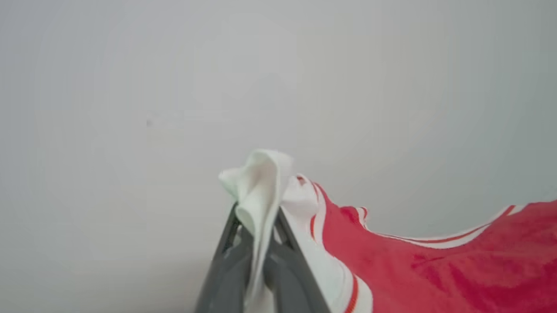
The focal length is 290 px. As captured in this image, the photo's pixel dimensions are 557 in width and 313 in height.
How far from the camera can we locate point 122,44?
307 millimetres

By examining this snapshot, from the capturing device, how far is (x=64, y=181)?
36.4cm

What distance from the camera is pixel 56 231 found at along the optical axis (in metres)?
0.394

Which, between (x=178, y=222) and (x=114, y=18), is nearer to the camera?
(x=114, y=18)

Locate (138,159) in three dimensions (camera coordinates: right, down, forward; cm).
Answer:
(-18.5, 0.5, 36.6)

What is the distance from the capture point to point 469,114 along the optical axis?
1.395 feet

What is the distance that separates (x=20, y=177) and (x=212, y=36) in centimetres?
31.7

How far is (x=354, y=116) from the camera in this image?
0.392 m

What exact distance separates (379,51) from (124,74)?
316mm

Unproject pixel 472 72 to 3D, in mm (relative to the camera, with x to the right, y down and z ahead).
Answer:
(289, -125, 444)

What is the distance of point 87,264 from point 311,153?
0.390 metres

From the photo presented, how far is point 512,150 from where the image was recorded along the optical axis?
18.36 inches

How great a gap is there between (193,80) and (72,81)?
13.9 cm

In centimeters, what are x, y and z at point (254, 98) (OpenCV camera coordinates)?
(-3.1, -7.1, 35.8)

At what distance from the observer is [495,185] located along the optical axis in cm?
48.8

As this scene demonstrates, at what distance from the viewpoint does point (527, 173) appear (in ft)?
1.604

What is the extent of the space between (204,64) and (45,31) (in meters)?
0.173

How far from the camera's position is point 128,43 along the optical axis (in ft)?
1.010

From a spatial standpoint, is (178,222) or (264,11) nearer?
(264,11)

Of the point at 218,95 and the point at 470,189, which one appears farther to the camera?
the point at 470,189

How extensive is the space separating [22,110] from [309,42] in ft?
1.159
